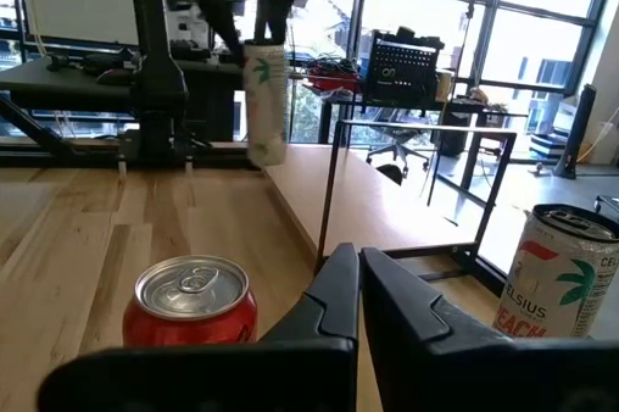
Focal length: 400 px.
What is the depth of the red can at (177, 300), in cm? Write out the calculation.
Physical size ≈ 5.7 cm
Edge pixels: (129, 303), (253, 297)
Apparent size = √((253 − 129)² + (303 − 297)²) = 124 px
Distance from the camera = focal length × physical size ÷ apparent size = 400 × 5.7 ÷ 124 = 18.4 cm
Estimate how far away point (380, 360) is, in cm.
8.1
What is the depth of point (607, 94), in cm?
450.7
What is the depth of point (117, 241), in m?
0.45
